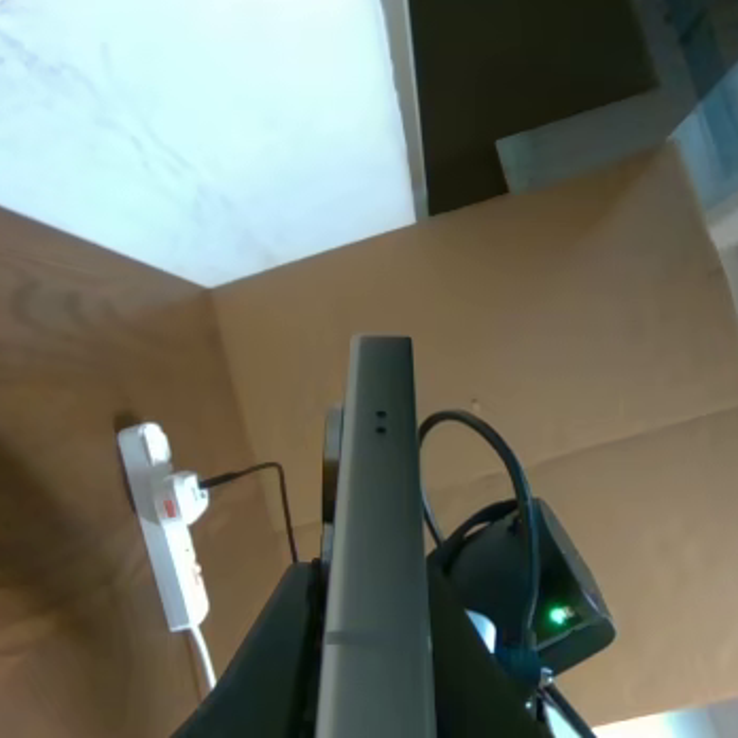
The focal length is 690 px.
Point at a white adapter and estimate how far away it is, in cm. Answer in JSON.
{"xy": [166, 493], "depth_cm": 66.8}
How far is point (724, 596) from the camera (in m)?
1.013
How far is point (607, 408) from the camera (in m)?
1.042
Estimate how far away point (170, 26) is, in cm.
40.5
